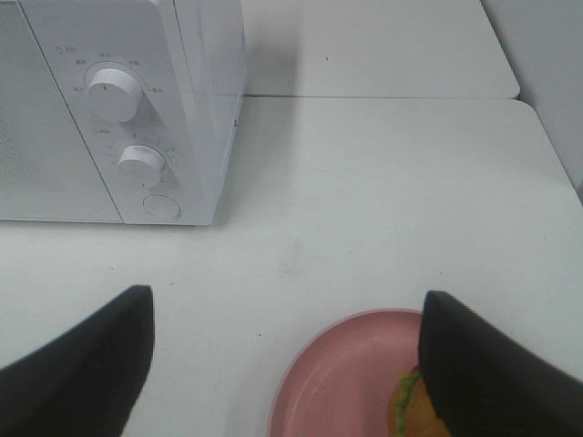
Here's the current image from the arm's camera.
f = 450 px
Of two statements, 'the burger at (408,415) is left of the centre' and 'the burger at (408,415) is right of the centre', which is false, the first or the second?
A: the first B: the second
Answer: A
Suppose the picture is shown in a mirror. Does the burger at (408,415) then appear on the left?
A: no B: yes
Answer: B
